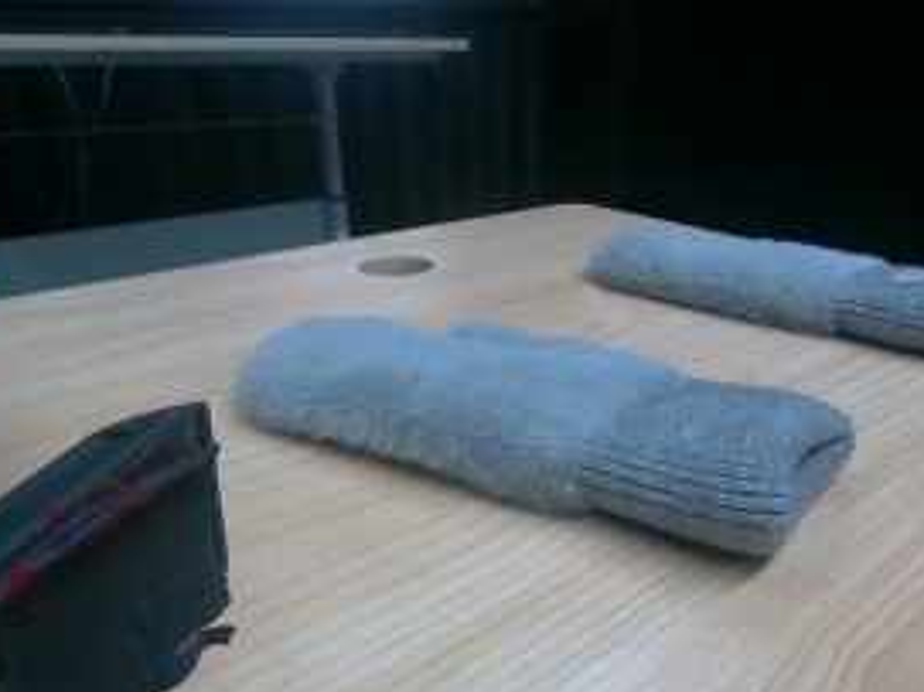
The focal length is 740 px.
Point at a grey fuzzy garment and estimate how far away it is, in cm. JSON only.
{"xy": [557, 420], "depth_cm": 23.4}
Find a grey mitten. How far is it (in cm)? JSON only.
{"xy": [802, 288], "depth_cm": 37.9}
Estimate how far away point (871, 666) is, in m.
0.18
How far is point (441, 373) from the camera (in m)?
0.26
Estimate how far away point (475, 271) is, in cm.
48.8
